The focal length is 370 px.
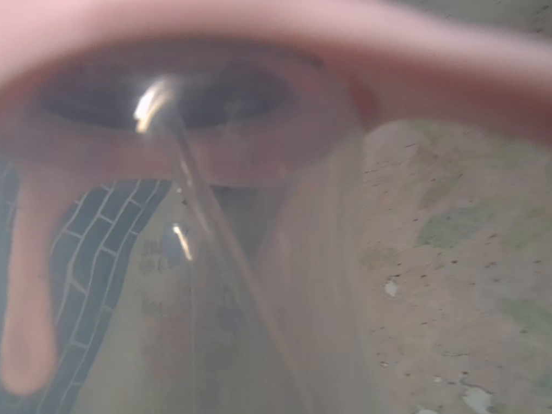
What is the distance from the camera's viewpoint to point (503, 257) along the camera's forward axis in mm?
323

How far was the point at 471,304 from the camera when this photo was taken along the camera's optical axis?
315mm

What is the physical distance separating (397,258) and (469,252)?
0.161ft

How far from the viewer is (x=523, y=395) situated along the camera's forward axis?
27.8 cm

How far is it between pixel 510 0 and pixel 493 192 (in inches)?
7.65

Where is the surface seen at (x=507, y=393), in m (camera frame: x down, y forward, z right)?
(0.114, 0.282, 0.141)

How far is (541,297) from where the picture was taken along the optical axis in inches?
11.86

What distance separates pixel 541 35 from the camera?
1.308ft

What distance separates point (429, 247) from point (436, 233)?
13 mm

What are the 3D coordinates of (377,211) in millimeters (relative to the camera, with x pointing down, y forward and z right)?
(6, 387, 88)

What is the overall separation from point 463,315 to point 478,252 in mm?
48

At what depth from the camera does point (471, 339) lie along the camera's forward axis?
305 mm

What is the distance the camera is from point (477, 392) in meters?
0.288

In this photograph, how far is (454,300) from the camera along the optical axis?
32.1 centimetres

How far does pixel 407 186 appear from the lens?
1.265 ft

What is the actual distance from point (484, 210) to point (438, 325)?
9.3 centimetres

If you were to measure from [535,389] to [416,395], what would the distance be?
0.065m

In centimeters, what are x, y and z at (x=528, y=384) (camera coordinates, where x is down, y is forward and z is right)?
(10.6, 28.0, 15.1)
